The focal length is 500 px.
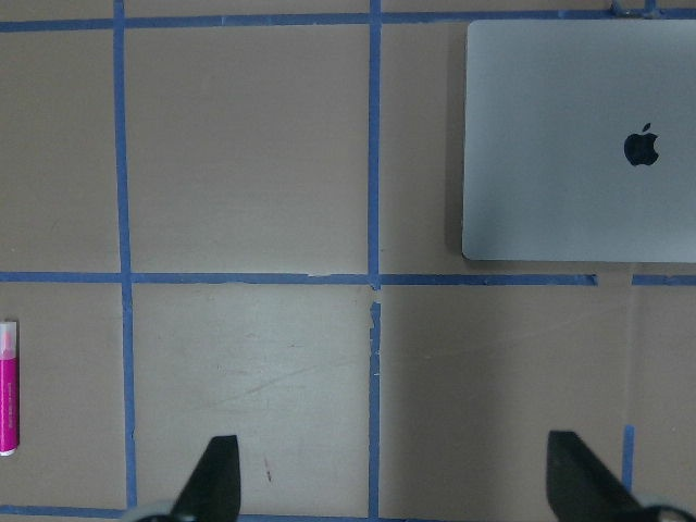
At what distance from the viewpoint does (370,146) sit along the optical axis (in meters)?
0.468

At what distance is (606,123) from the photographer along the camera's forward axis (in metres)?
0.447

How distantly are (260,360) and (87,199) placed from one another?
22.8cm

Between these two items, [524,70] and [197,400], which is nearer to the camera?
[524,70]

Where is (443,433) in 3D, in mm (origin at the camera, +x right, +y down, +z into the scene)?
(87, 167, 485)

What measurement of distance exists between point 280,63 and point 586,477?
43.6 centimetres

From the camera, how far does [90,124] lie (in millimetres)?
479

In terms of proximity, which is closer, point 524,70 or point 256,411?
point 524,70

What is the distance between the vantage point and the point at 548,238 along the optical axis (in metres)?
0.458

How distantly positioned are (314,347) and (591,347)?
0.854ft

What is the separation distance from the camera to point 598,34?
444mm

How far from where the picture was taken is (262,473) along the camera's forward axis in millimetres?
497

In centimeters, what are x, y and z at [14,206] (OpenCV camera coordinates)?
(-33.0, -5.3, 48.9)

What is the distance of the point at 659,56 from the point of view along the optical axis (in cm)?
44.1

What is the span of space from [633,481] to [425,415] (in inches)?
8.18

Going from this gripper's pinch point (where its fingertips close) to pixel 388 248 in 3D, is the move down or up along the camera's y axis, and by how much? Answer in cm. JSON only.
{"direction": "up", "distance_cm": 6.9}

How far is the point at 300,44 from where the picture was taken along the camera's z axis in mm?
464

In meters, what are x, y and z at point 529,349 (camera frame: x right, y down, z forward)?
(0.166, 0.084, 0.474)

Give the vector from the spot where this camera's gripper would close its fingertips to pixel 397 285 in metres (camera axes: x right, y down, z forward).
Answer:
(0.030, -0.034, 0.316)

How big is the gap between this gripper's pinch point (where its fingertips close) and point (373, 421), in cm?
34.2

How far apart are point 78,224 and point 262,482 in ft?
1.017

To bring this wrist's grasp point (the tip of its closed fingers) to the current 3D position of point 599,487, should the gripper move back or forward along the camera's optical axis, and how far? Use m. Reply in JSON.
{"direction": "back", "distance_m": 0.045}

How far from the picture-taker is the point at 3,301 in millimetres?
497

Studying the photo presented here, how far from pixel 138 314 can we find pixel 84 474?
17.6 cm
